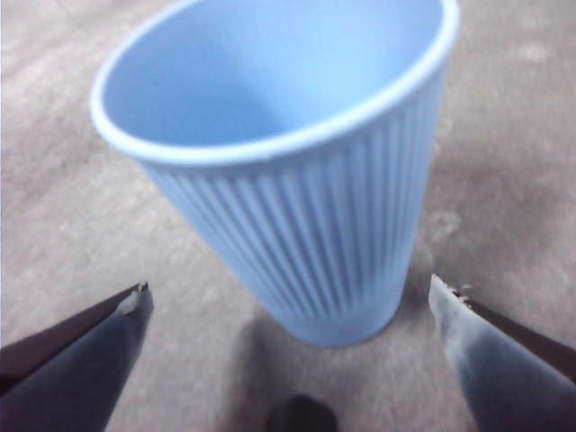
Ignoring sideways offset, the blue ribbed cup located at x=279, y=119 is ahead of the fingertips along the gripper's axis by 0.022 m.
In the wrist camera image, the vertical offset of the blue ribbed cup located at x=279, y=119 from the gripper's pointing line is 0.053 m up.
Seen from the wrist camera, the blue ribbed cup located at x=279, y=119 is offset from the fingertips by 0.005 m to the left.
